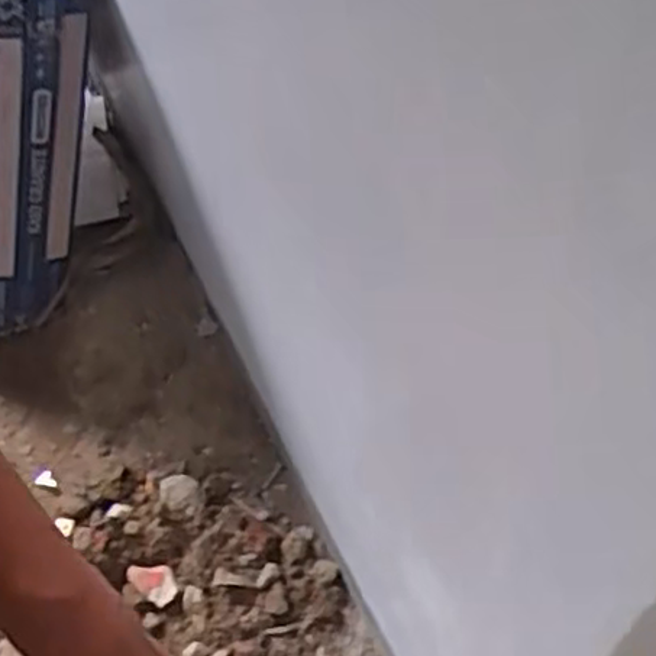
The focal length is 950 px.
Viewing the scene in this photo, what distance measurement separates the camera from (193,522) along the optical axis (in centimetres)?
126.6

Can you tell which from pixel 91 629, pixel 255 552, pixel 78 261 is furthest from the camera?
pixel 78 261

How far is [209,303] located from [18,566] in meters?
0.99

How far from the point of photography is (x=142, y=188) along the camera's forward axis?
1418 millimetres

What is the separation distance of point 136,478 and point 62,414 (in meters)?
0.15

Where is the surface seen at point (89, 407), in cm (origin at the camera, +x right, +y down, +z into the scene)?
(-34.9, 11.7, 140.1)

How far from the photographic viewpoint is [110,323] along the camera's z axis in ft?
4.67

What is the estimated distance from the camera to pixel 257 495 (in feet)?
4.26

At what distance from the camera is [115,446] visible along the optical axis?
1.35 metres

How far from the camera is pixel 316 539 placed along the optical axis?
1261mm

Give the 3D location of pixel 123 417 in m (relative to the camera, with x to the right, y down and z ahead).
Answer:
(-0.295, 0.130, 1.384)

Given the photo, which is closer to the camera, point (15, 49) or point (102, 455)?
point (15, 49)

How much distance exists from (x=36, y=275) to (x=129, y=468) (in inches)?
11.54

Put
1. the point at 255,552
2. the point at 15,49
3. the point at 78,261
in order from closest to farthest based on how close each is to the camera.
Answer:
the point at 15,49, the point at 255,552, the point at 78,261

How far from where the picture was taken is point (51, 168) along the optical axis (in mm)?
1209

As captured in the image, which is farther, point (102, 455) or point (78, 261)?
point (78, 261)

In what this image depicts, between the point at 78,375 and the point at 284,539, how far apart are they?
408 millimetres

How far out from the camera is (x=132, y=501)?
4.202 feet

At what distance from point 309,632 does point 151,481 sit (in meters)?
0.29

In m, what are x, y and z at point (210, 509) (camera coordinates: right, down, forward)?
(-0.156, 0.242, 1.271)

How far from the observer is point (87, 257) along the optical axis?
1486 millimetres

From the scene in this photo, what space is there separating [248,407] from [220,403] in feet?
0.16

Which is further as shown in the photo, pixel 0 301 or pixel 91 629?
pixel 0 301
